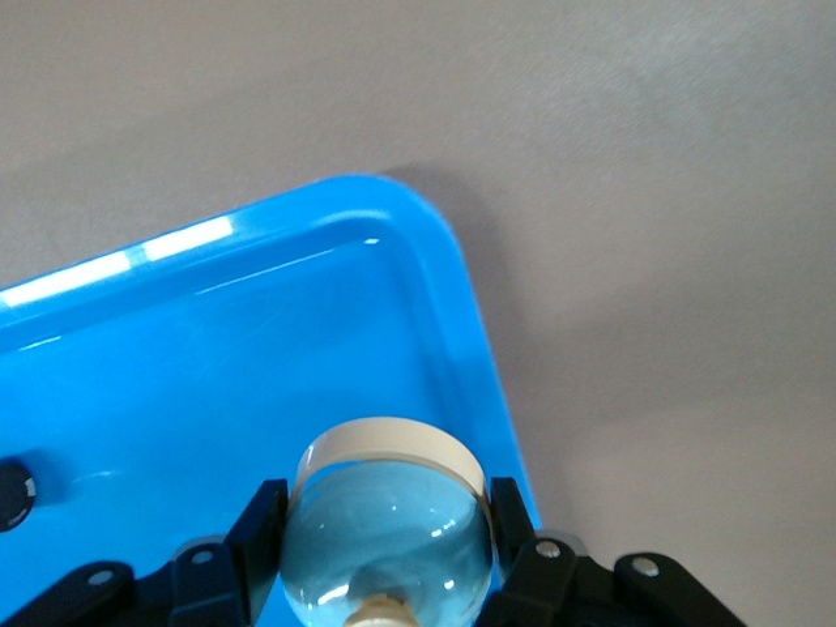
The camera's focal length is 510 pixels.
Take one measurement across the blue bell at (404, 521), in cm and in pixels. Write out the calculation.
Real size ≈ 5.4 cm
Edge pixels: (286, 521), (491, 521)
Size in pixels = 491 − 286 = 205 px
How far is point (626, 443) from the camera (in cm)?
21.6
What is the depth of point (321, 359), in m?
0.210
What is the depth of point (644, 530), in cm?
22.7
